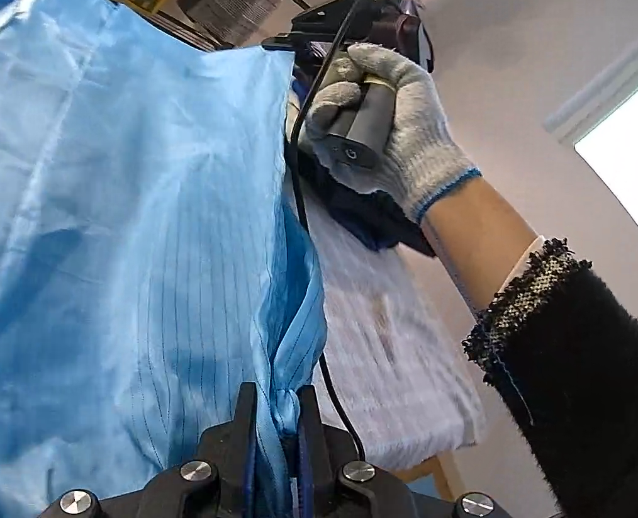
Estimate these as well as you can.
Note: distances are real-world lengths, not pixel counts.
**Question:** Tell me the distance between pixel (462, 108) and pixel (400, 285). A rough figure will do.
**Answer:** 103 cm

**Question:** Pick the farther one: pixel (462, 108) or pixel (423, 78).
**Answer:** Pixel (462, 108)

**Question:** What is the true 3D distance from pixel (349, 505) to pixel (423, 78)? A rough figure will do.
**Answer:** 29 cm

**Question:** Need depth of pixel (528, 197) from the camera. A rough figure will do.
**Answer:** 113 cm

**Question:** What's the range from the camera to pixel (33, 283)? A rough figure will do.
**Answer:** 15 cm

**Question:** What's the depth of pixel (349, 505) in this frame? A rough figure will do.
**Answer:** 7 cm

